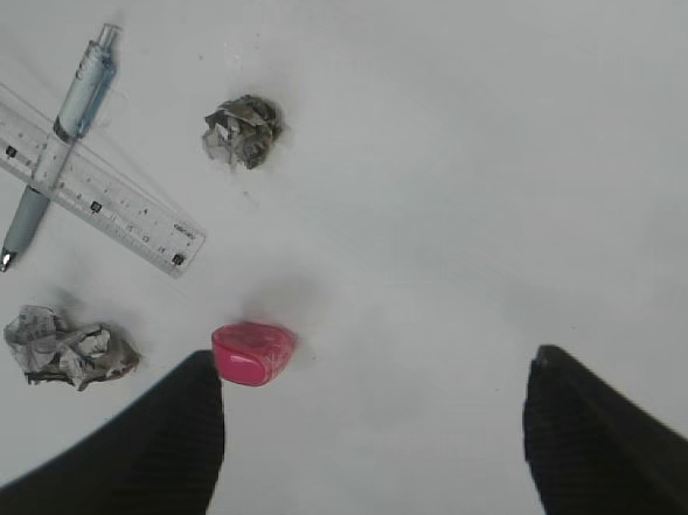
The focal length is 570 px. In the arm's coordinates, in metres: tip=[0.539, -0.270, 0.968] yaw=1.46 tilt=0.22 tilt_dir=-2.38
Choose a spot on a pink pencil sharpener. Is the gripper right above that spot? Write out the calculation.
Pink pencil sharpener: at (251, 352)
Going straight down, the gripper lands at: (423, 198)
Gap right in the picture ≈ -0.081 m
Gap up in the picture ≈ -0.072 m
Picture right, in the arm's axes = (cos(yaw), sin(yaw)) = (cos(1.46), sin(1.46)) = (0.111, 0.994)
Picture up, in the arm's axes = (-sin(yaw), cos(yaw)) = (-0.994, 0.111)
Move = gap right * picture right + gap up * picture up = -0.081 * (0.111, 0.994) + (-0.072) * (-0.994, 0.111) = (0.063, -0.089) m
Target = tip + move = (0.539, -0.270) + (0.063, -0.089) = (0.602, -0.359) m
Distance to move = sqrt(0.063^2 + (-0.089)^2) = 0.109 m
Lined up (within 0.02 m)? 0.109 >= 0.02, so no
